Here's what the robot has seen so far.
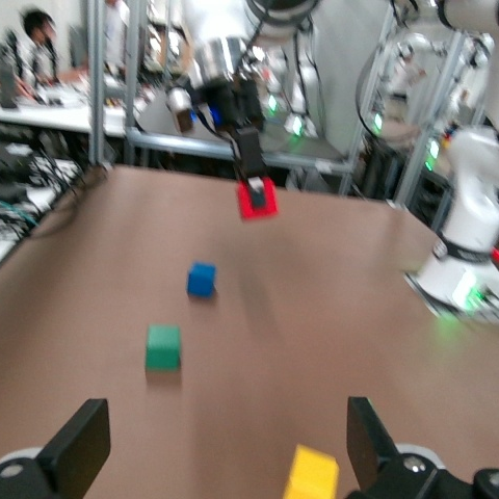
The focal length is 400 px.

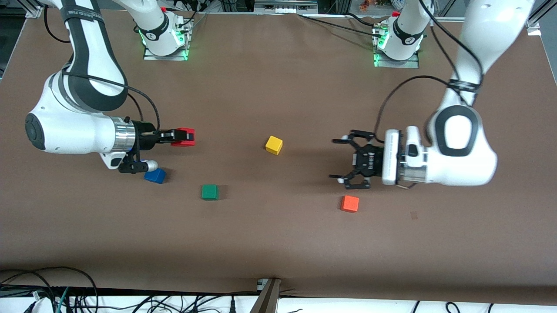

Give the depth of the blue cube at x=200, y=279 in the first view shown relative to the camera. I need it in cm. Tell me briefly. Somewhere near 80.7 cm.
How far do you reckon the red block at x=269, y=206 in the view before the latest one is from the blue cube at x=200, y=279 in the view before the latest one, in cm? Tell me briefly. Around 24.3 cm.
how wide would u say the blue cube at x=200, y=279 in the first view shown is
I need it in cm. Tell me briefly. About 5.4 cm, judging by the image.
